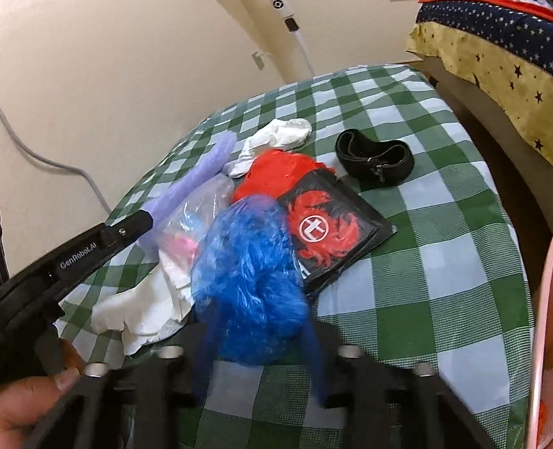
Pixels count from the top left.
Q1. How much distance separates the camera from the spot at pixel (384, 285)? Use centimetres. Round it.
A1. 12 centimetres.

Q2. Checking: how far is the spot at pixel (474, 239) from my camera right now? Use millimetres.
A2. 104 millimetres.

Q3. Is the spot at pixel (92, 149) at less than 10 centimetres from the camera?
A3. No.

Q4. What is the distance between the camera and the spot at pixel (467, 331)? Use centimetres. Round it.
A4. 8 centimetres.

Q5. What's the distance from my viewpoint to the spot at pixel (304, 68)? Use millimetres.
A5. 1221 millimetres.

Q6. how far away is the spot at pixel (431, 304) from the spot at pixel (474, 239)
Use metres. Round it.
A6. 0.04 metres.

